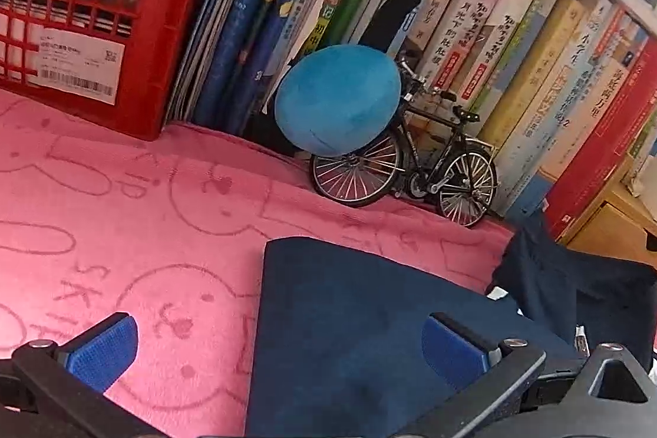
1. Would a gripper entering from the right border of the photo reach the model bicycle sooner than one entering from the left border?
Yes.
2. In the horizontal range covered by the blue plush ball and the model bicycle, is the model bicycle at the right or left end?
Right.
